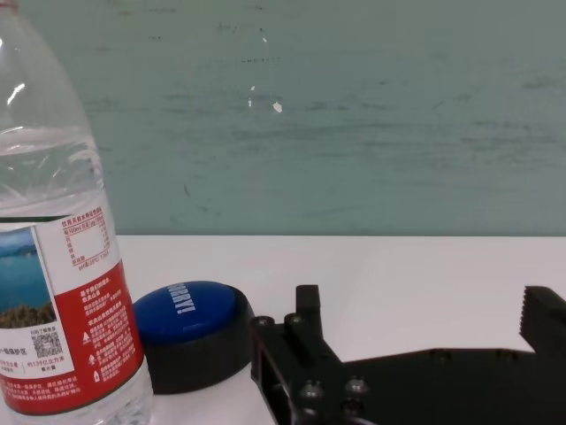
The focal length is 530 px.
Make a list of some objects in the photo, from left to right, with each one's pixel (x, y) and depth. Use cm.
- clear plastic water bottle: [71, 351], 22.9 cm
- blue push button: [184, 312], 30.9 cm

